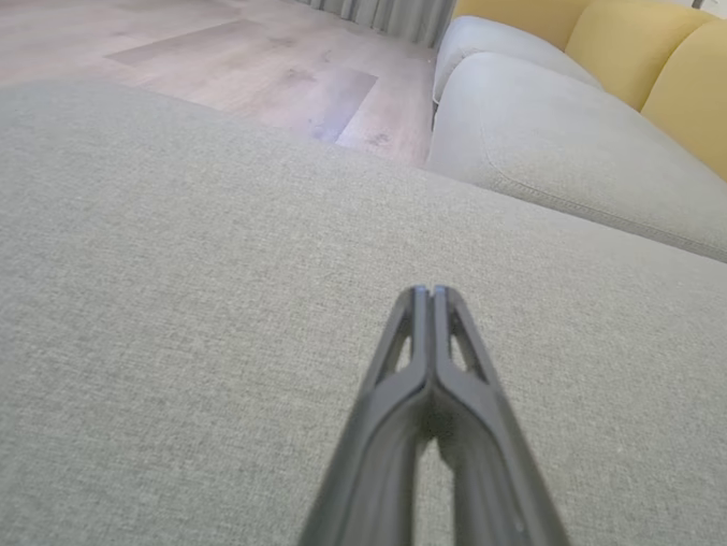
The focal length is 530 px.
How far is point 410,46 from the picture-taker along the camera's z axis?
3.230 metres

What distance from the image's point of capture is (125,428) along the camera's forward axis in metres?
0.188

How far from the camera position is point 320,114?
168.2cm

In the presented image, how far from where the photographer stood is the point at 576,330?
28.8cm

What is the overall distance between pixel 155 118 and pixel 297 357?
0.894 feet

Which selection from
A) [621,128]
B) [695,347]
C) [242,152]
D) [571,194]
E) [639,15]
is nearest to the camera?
[695,347]

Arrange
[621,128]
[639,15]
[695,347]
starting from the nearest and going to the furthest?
[695,347]
[621,128]
[639,15]

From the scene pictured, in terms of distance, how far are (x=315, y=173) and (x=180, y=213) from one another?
0.385 ft

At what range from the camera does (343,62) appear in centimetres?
238.0

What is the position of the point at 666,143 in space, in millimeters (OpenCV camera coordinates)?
(634, -273, 1022)

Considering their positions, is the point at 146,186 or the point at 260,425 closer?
the point at 260,425

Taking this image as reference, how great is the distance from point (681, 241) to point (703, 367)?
0.427 metres

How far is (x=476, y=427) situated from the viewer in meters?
0.071

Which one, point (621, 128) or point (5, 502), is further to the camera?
point (621, 128)

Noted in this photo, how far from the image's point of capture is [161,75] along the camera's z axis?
1.593m

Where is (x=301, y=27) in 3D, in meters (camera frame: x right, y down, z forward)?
(-0.325, -1.298, 2.782)

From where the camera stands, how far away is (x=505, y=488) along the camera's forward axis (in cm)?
6.1

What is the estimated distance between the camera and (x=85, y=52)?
1580 mm

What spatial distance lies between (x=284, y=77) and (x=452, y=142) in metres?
1.193

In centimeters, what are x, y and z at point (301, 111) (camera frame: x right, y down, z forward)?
(-19.2, -50.9, 166.6)

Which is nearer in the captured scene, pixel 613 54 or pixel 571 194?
pixel 571 194

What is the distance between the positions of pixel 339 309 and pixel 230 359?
0.196 ft

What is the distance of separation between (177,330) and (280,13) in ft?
10.088
